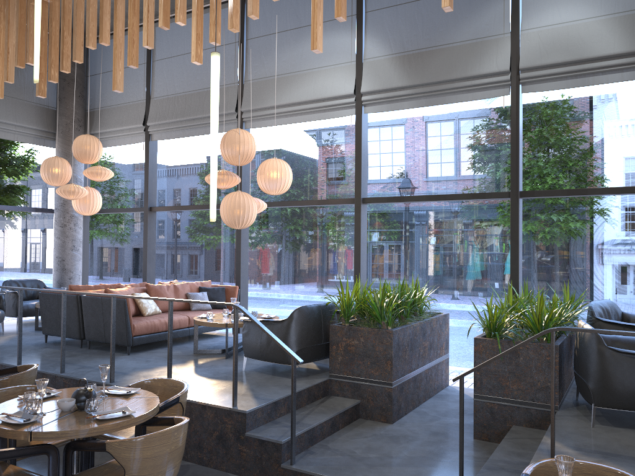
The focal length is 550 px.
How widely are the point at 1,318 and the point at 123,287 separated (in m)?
2.36

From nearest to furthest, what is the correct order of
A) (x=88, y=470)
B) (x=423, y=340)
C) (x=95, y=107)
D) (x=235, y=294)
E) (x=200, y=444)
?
1. (x=88, y=470)
2. (x=200, y=444)
3. (x=423, y=340)
4. (x=235, y=294)
5. (x=95, y=107)

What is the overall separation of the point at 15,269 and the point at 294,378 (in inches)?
1723

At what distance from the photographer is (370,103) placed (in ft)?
24.6

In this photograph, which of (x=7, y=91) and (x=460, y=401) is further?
(x=7, y=91)

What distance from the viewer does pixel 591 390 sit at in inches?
163

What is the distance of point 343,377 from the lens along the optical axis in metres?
5.56

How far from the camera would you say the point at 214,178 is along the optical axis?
10.8 feet

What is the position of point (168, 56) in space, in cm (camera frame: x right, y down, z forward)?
(-258, -315, 950)

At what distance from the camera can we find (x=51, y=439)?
3258 mm

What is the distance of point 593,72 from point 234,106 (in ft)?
16.6

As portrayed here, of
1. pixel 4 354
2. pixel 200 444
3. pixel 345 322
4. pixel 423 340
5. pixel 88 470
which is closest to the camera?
pixel 88 470

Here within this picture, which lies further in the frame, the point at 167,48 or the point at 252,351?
the point at 167,48

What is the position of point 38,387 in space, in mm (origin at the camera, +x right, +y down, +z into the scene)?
(-1804, 965, 3559)

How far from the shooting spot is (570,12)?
6.27 m

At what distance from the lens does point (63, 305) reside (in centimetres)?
572

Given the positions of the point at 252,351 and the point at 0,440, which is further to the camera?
the point at 252,351

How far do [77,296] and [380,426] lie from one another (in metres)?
4.25

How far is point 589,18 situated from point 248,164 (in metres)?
5.04

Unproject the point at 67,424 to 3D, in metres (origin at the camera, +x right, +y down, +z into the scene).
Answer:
(-1.54, 1.15, 3.38)

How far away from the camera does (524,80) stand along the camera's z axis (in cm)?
649

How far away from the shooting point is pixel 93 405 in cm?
361

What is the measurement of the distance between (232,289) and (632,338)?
18.0 feet
